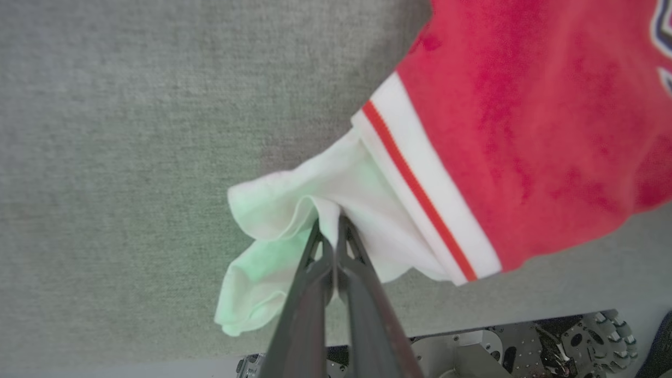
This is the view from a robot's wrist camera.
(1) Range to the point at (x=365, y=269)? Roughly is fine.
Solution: 0.07m
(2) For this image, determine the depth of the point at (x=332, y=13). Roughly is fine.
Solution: 0.09m
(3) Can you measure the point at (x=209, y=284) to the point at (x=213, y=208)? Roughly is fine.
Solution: 0.04m
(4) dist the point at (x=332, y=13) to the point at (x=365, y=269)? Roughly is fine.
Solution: 0.08m
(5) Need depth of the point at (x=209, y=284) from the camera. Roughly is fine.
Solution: 0.11m
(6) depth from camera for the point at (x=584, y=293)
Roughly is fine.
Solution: 0.15m
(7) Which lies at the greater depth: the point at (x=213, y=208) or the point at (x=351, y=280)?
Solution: The point at (x=213, y=208)
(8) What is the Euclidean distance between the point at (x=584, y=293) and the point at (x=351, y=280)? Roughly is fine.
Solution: 0.18m
